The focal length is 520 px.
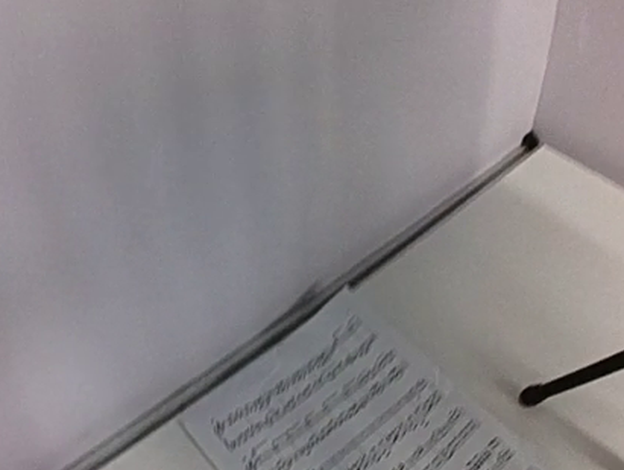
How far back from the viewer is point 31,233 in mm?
290

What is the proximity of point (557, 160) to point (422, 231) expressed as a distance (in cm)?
28.2

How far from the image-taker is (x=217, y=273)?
430mm

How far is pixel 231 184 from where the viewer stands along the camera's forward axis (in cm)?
39.4

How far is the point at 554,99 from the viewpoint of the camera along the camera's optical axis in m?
0.736

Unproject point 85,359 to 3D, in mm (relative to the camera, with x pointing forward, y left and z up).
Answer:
(368, 176, -95)

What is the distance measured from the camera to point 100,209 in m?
0.320

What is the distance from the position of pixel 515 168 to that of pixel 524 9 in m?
0.227

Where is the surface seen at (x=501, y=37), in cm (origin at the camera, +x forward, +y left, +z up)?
(57.4, -23.1, 24.2)

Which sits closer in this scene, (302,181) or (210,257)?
(210,257)

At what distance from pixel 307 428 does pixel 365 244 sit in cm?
22.5

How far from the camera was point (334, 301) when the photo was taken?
1.742 feet

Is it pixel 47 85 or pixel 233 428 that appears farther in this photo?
pixel 233 428

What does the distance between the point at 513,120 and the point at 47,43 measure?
64.9cm

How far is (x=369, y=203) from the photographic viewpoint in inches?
21.28

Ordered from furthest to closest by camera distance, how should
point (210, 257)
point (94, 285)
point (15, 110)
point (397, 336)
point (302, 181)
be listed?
point (397, 336) > point (302, 181) > point (210, 257) > point (94, 285) > point (15, 110)

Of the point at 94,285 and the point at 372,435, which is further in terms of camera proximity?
the point at 372,435

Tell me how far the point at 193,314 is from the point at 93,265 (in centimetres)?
11.7

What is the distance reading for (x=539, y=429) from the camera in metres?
0.410

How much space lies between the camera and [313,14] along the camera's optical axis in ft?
1.195

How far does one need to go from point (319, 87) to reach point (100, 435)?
0.358 metres

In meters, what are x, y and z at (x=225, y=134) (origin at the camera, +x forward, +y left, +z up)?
(0.365, 0.062, 0.072)

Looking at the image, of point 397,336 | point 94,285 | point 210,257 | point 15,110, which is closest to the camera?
point 15,110
